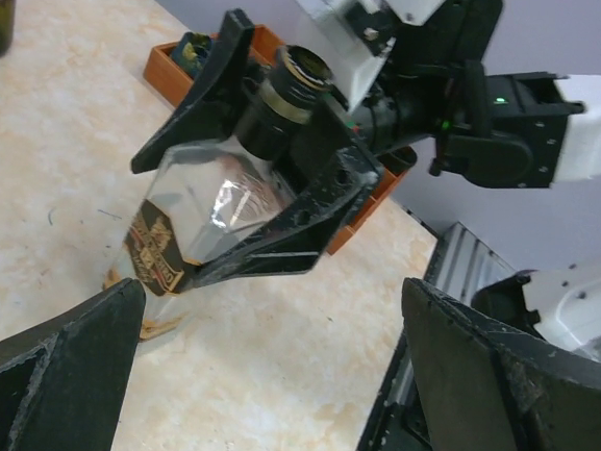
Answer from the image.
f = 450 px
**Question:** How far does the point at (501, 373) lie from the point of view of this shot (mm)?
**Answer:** 87 millimeters

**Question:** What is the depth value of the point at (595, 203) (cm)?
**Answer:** 68 centimeters

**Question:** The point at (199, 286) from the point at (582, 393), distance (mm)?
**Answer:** 236 millimeters

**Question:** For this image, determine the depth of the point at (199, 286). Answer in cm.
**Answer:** 28 centimeters

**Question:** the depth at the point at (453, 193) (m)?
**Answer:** 0.76 meters

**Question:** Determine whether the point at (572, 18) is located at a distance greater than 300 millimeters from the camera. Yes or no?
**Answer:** yes

